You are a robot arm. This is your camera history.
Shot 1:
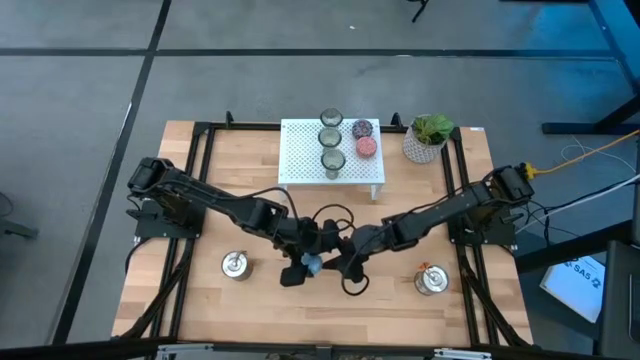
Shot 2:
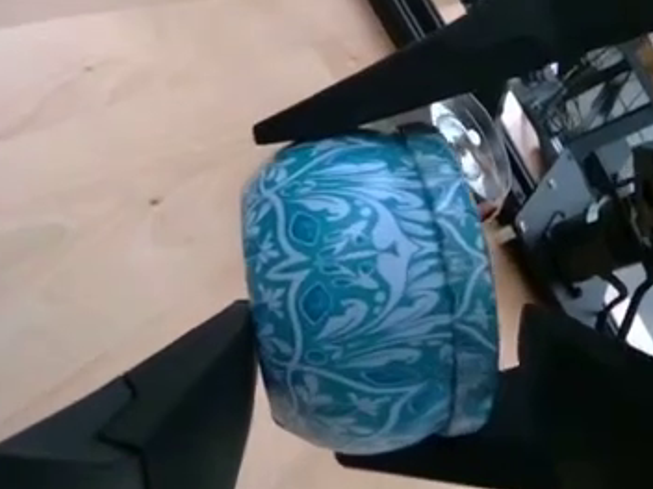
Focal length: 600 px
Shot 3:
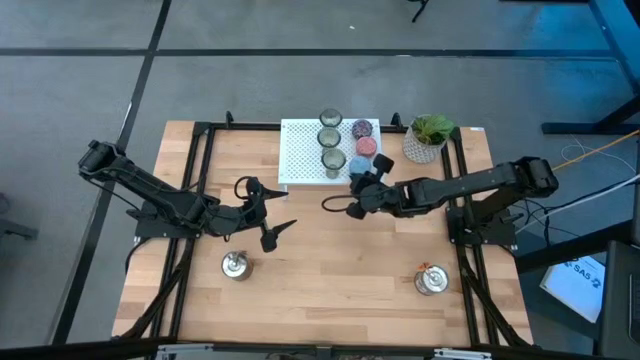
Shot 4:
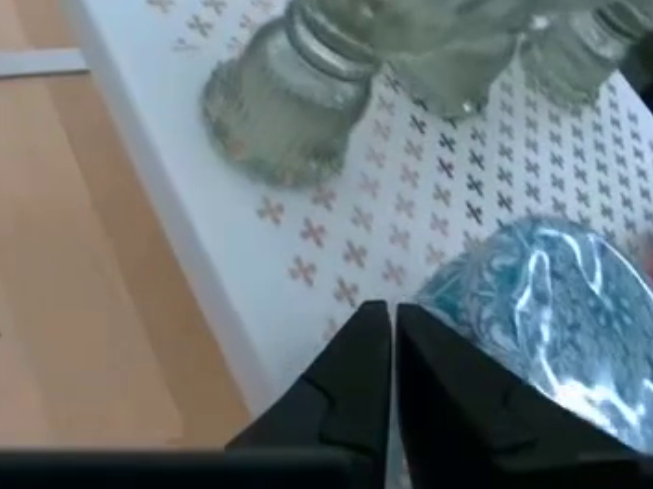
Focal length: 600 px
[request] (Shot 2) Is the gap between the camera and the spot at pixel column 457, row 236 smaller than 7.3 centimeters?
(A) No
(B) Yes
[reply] (A) No
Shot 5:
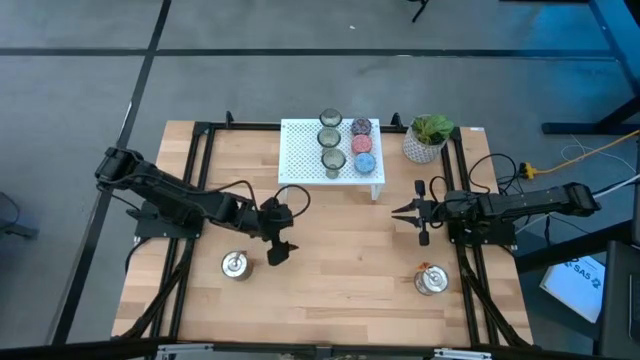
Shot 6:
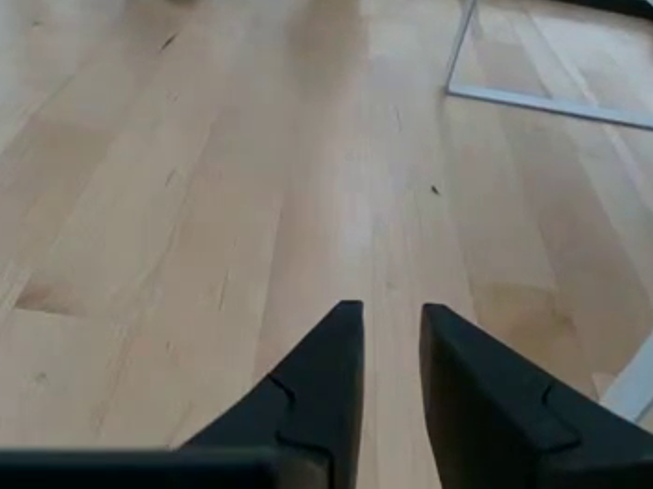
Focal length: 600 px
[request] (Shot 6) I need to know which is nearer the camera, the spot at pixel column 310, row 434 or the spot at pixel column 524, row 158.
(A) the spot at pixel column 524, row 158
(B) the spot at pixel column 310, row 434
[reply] (B) the spot at pixel column 310, row 434
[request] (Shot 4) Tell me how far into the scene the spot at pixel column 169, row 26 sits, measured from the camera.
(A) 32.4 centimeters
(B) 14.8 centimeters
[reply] (B) 14.8 centimeters
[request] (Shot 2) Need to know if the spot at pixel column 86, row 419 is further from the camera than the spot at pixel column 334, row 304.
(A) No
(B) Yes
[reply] (A) No
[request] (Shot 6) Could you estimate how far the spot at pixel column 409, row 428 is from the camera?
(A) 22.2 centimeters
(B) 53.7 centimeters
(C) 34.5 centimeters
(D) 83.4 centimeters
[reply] (A) 22.2 centimeters
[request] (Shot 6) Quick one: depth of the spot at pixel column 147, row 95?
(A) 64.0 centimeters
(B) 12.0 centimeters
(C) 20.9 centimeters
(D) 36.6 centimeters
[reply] (D) 36.6 centimeters
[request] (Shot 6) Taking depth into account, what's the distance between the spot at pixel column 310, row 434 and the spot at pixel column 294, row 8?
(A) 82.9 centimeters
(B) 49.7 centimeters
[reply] (B) 49.7 centimeters
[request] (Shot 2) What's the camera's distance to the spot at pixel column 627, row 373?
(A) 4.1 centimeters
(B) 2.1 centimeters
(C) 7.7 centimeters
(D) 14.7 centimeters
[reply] (C) 7.7 centimeters
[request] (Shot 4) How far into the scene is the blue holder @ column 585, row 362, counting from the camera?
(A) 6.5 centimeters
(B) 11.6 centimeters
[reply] (B) 11.6 centimeters
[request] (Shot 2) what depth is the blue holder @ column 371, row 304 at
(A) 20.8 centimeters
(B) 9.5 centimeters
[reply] (B) 9.5 centimeters
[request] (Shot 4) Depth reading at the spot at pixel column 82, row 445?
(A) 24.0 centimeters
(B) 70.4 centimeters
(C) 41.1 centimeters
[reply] (A) 24.0 centimeters
